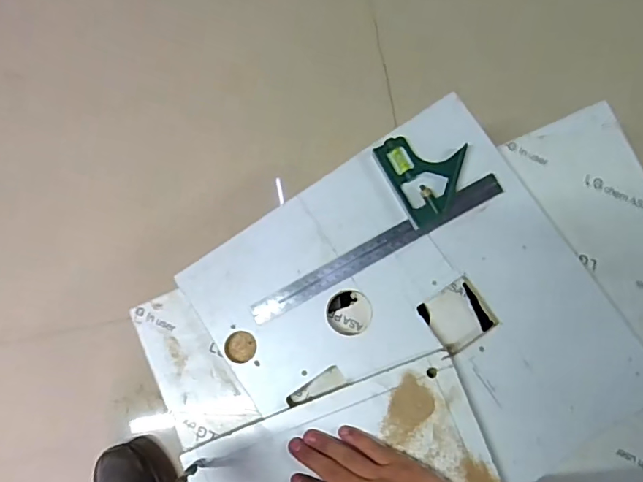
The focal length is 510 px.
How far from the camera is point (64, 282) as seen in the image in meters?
0.825

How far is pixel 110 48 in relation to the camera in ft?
2.967

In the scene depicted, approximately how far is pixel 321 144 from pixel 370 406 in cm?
46.9

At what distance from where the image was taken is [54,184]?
867 millimetres

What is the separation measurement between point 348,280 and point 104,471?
17.52 inches

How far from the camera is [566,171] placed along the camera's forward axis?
580mm

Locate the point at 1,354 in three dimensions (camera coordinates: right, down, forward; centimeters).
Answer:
(-48.9, 17.7, 79.7)

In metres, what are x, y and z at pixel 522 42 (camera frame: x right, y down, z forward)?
(0.307, -0.299, 0.788)

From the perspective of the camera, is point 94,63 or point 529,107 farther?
point 94,63

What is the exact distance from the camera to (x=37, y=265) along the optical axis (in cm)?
83.4

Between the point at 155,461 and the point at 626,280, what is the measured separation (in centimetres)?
66.4

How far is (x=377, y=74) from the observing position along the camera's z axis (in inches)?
33.00

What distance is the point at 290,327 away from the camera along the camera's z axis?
0.550m

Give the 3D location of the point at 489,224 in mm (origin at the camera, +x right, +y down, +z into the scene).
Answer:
(188, -17, 560)

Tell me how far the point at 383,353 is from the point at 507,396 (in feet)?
0.453

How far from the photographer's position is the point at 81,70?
0.903 m

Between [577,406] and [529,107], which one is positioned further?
[529,107]

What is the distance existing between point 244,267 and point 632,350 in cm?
43.1

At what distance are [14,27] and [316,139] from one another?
21.79 inches

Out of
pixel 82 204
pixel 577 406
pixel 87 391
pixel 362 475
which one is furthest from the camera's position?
pixel 82 204

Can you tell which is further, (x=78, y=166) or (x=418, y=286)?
(x=78, y=166)

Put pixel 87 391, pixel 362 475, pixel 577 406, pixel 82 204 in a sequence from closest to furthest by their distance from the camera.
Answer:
1. pixel 362 475
2. pixel 577 406
3. pixel 87 391
4. pixel 82 204

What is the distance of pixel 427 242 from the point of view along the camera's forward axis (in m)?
0.565
